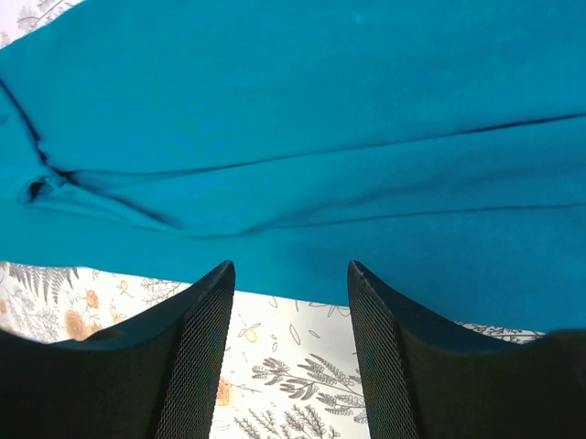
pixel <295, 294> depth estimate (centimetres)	21
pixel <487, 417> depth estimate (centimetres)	5
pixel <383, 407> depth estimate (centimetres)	9
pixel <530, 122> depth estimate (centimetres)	14
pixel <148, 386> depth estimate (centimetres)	6
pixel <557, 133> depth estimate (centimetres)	13
